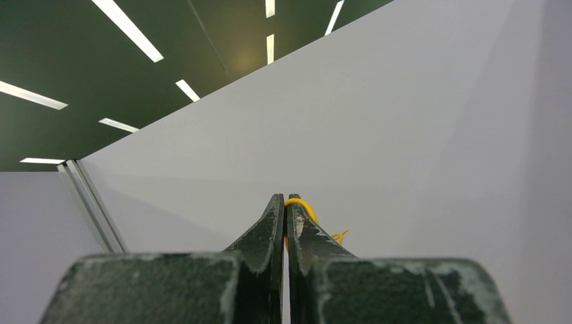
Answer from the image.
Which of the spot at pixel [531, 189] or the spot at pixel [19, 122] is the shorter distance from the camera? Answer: spot at pixel [531, 189]
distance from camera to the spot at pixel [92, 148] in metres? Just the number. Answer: 3.69
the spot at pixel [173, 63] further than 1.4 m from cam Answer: Yep.
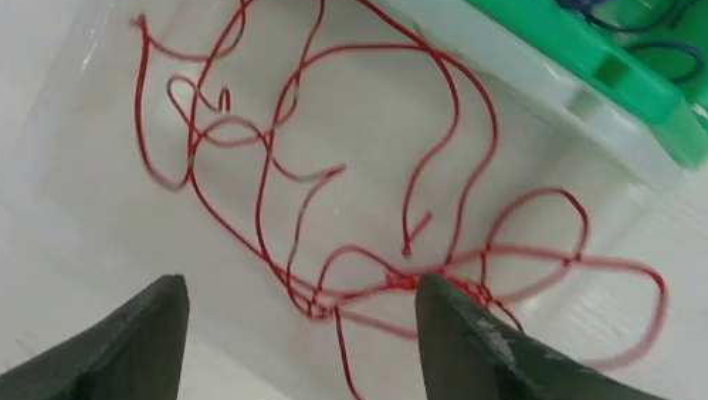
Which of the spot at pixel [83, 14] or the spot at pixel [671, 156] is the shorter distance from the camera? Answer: spot at pixel [671, 156]
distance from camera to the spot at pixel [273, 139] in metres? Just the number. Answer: 0.24
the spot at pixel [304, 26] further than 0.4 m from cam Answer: Nope.
